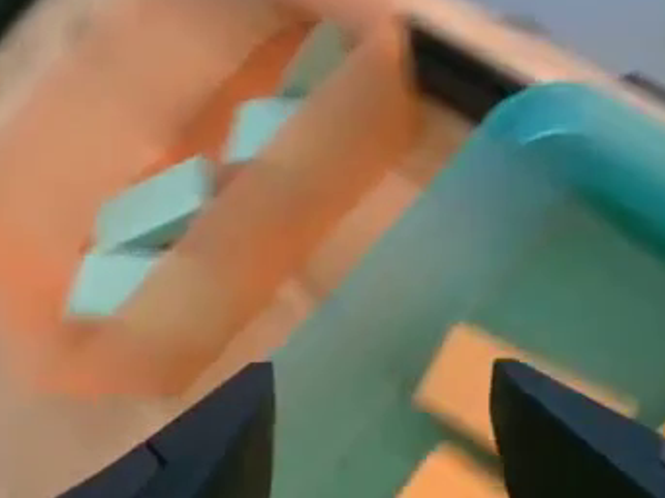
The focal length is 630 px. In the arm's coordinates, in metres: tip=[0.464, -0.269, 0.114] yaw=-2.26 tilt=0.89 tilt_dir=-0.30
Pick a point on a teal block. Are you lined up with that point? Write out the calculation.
Teal block: pixel (148, 212)
Where the gripper would land if lowered vertically: (512, 474)
Error right in the image ≈ -0.146 m
Error up in the image ≈ 0.121 m
Image right, in the arm's axes = (cos(yaw), sin(yaw)) = (cos(-2.26), sin(-2.26)) = (-0.636, -0.772)
Image up, in the arm's axes = (-sin(yaw), cos(yaw)) = (0.772, -0.636)
Move = error right × image right + error up × image up = -0.146 × (-0.636, -0.772) + 0.121 × (0.772, -0.636) = (0.186, 0.036) m
Target = tip + move = (0.464, -0.269) + (0.186, 0.036) = (0.650, -0.233) m
Length of the move = √(0.186² + 0.036²) = 0.189 m
Lined up (within 0.02 m)? 0.189 ≥ 0.02, so no
